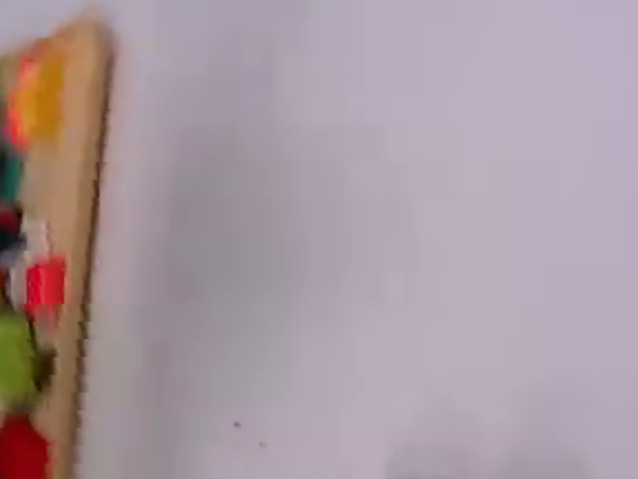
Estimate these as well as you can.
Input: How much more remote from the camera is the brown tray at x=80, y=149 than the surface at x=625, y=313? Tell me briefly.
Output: The brown tray at x=80, y=149 is farther by 12.1 in.
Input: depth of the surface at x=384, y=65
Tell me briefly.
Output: Close to 13.5 in.
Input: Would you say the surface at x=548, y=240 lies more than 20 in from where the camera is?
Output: nope
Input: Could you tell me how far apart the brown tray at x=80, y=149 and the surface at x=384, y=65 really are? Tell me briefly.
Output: I'd say 10.8 in.
